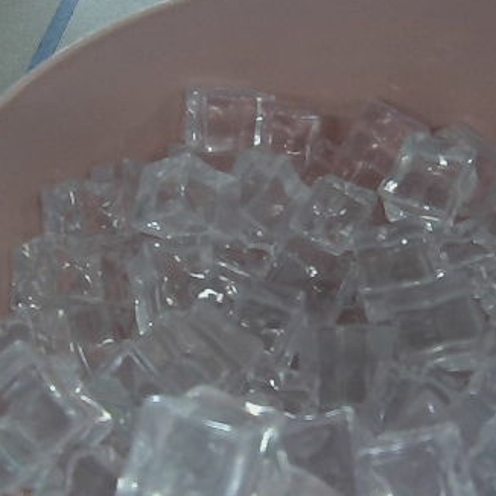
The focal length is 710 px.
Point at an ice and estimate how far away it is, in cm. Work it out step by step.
Pixel: (192, 476)
Opposite edges: (132, 447), (255, 491)
Apparent size = √((255 - 132)² + (491 - 447)²) = 131 px
Physical size ≈ 2.6 cm
Depth = focal length × physical size / apparent size = 710 × 2.6 / 131 = 14.1 cm
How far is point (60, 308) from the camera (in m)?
0.19
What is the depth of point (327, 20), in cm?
22.7
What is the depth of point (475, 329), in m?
0.20
